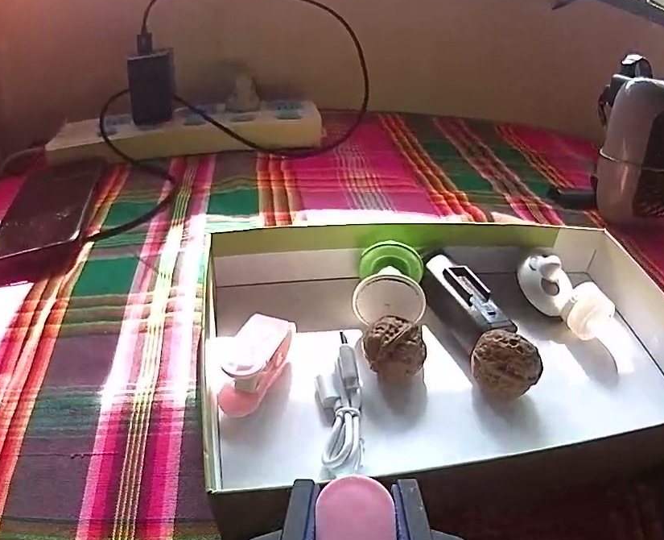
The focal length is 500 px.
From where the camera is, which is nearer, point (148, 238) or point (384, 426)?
point (384, 426)

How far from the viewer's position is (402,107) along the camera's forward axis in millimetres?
564

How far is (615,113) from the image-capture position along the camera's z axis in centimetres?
34.2

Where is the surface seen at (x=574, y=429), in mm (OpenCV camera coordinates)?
(111, 69, 198)

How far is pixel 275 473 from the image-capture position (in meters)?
0.173

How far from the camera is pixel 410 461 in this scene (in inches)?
7.14

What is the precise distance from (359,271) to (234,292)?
0.218 feet

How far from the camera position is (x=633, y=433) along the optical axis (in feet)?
0.511

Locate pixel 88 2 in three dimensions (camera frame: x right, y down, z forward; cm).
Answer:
(-25.9, -30.2, 43.4)

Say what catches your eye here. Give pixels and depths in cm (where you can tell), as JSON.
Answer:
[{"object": "plaid cloth", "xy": [31, 467], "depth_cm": 16.7}, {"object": "clear cap", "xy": [587, 316]}]

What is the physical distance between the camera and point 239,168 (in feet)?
1.310

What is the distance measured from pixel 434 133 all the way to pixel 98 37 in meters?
0.380

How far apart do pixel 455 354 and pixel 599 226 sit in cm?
23.3

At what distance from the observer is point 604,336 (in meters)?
0.253

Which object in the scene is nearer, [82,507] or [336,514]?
[336,514]

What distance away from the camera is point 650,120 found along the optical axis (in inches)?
12.53

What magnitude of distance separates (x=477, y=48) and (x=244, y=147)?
30.3cm

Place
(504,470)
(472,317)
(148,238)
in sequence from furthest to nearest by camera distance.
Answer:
(148,238)
(472,317)
(504,470)
